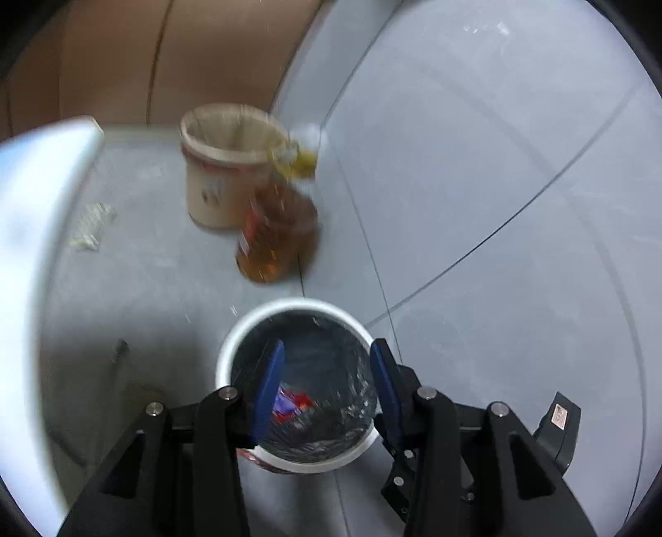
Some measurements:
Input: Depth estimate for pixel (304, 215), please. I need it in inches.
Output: I'd say 21.0 in.
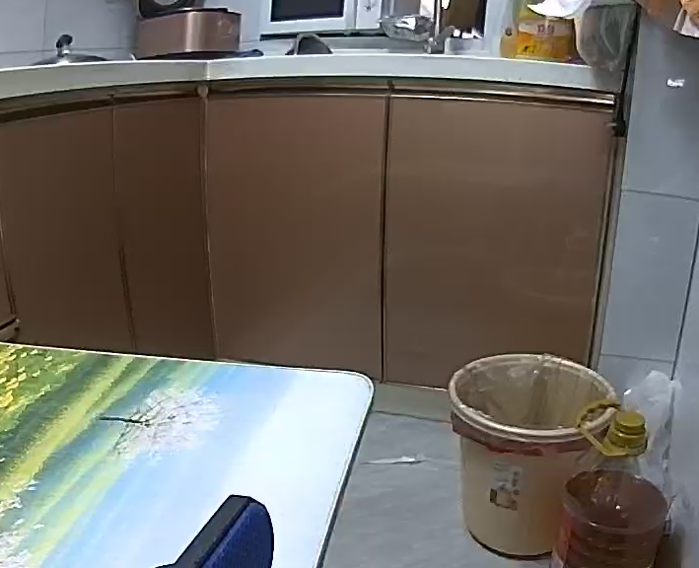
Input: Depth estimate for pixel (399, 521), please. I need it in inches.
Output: I'd say 41.1 in.
